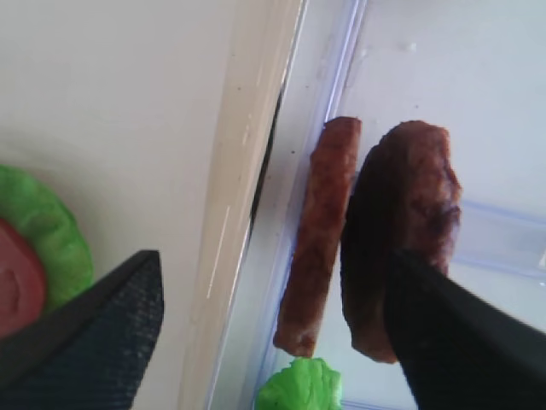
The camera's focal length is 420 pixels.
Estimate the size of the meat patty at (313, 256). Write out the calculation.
Actual size ≈ 8.1 cm
Endpoints: (293, 354), (342, 117)
Size in the image = sqrt((342 - 293)^2 + (354 - 117)^2) = 242 px
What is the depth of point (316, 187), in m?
0.12
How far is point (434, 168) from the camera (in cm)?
13.0
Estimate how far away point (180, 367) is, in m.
0.23
